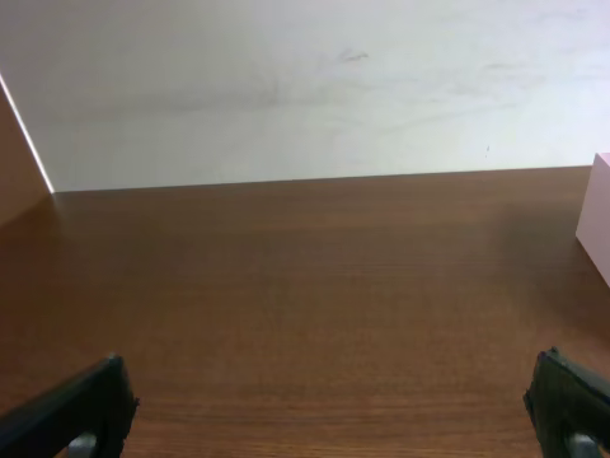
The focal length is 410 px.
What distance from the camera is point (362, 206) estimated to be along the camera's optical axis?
0.528 metres

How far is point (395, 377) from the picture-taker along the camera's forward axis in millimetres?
295

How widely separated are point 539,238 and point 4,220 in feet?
2.336

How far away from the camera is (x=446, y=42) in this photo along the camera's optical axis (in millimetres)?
511

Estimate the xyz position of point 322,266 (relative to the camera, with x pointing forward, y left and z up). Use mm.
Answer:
(426, -19, -39)

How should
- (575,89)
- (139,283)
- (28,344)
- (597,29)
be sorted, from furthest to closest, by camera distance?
(575,89), (597,29), (139,283), (28,344)

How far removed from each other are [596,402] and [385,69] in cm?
53.1

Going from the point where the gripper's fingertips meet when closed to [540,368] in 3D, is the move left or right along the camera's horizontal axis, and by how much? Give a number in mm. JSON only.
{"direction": "right", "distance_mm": 46}

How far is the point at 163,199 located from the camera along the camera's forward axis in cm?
63.4

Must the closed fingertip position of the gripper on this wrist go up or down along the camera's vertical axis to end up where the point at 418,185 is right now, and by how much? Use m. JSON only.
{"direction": "up", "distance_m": 0.095}

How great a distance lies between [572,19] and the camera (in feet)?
1.556

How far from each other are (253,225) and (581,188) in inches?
16.41

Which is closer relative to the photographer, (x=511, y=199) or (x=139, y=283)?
(x=139, y=283)

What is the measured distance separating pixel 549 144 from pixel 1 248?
0.750 meters

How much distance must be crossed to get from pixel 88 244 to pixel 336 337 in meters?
0.362

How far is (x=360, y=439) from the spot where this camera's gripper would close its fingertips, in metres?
0.193

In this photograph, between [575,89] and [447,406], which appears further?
[575,89]

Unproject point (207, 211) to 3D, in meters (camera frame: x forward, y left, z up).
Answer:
(0.575, 0.131, 0.023)

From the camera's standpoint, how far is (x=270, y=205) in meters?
0.566

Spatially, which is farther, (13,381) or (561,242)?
(561,242)

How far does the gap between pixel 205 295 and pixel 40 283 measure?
0.203 metres

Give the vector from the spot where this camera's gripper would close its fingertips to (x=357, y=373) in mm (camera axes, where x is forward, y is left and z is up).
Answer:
(207, -33, -73)

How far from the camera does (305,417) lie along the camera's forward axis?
0.277 metres

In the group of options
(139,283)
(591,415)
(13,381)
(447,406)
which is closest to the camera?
(591,415)

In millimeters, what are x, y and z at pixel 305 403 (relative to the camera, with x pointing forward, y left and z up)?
(286, -1, -121)

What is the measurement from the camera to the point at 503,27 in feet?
1.611

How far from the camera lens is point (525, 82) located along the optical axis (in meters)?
0.518
